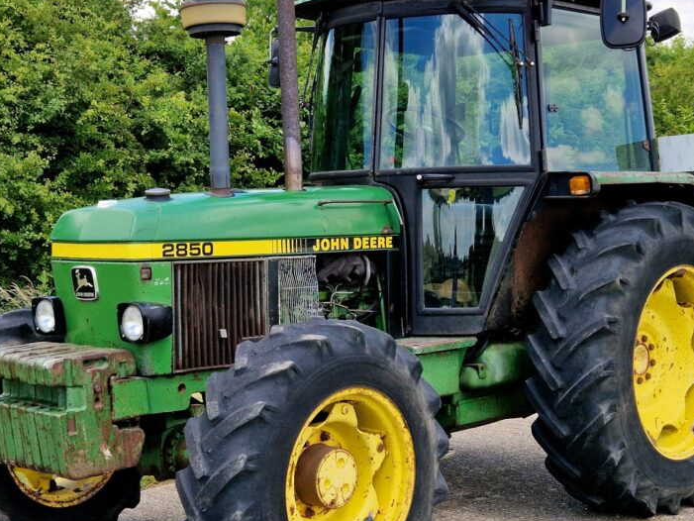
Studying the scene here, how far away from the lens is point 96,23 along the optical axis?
1429 centimetres

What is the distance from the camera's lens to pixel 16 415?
4.16 meters

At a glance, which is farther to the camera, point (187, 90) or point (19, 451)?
point (187, 90)

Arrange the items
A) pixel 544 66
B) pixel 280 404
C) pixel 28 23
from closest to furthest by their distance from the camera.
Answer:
pixel 280 404, pixel 544 66, pixel 28 23

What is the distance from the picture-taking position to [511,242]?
5.17 m

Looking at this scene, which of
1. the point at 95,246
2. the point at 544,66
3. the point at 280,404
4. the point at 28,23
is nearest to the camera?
the point at 280,404

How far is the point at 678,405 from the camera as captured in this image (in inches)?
222

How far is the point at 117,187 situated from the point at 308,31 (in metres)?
7.64

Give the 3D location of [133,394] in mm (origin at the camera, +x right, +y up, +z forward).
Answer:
(-866, -543, 4328)

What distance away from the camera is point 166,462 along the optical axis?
4.60 metres

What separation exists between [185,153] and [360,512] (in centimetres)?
974

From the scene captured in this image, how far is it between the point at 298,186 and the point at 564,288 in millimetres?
1321

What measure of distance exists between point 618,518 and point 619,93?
2.25 meters

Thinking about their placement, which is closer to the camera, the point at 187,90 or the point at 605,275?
the point at 605,275

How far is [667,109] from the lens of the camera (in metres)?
21.3

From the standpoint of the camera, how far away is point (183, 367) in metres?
4.45

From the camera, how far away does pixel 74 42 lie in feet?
44.6

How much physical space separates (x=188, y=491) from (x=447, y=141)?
2262 millimetres

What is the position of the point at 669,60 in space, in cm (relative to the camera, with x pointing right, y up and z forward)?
(780, 482, 2650)

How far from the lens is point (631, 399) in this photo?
5.03 m

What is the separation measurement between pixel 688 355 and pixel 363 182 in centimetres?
196

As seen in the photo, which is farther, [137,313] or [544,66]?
[544,66]

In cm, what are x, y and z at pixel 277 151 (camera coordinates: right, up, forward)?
(-90, 142, 1397)
